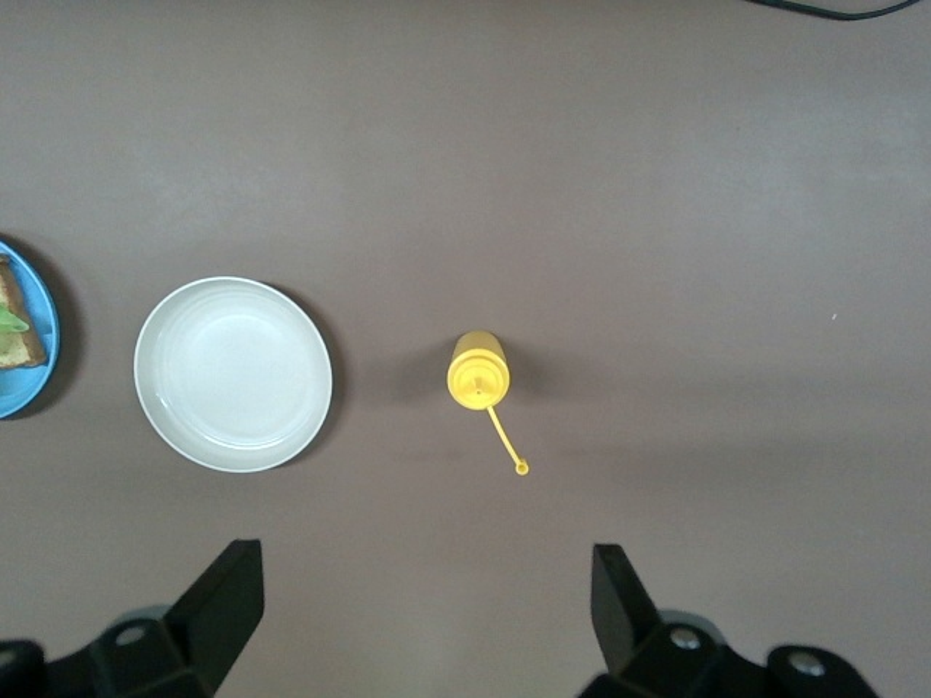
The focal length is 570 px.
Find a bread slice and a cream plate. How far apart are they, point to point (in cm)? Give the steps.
Bread slice: at (21, 348), depth ≈ 56.1 cm
Cream plate: at (234, 371), depth ≈ 57.3 cm
Gap in the image plane ≈ 21.4 cm
Depth gap = 57.3 − 56.1 = 1.2 cm
Total distance = √(gap in the image plane² + depth gap²) = √(21.4² + 1.2²) = 21.4 cm
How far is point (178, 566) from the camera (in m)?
0.617
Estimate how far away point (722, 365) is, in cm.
56.4
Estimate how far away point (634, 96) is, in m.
0.524
